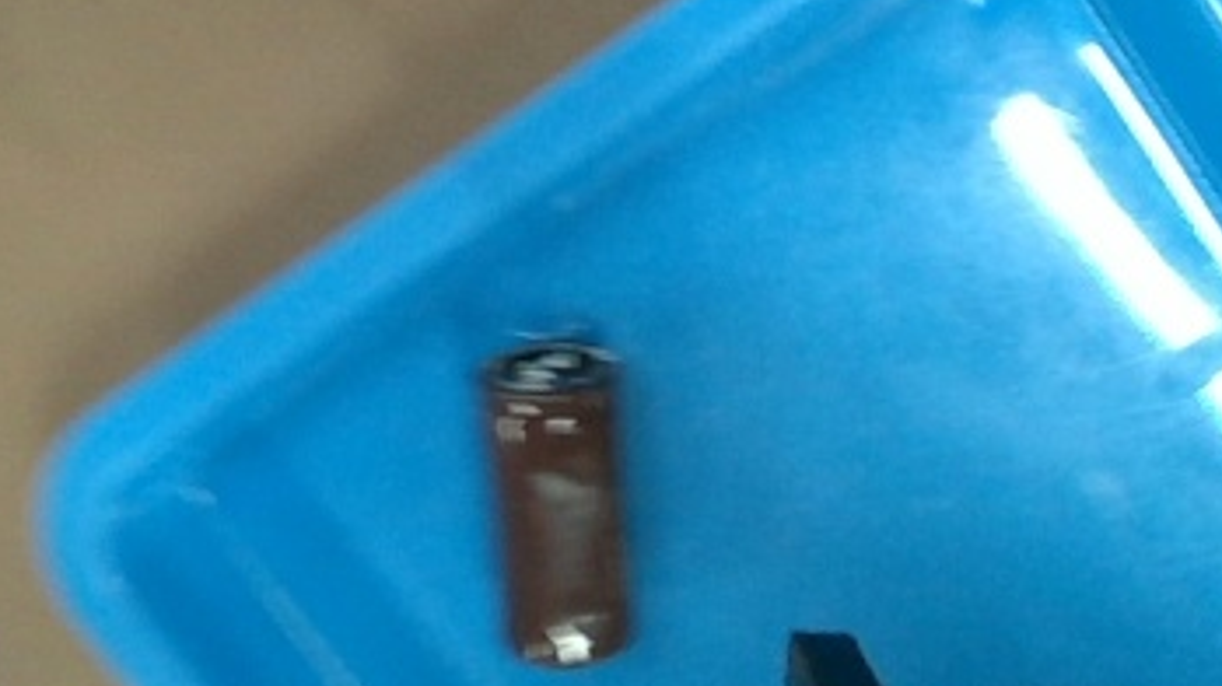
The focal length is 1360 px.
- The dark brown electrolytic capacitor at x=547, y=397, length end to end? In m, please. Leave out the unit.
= 0.06
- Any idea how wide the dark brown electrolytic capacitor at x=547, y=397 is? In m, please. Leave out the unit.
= 0.02
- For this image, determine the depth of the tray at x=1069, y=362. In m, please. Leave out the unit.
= 0.27
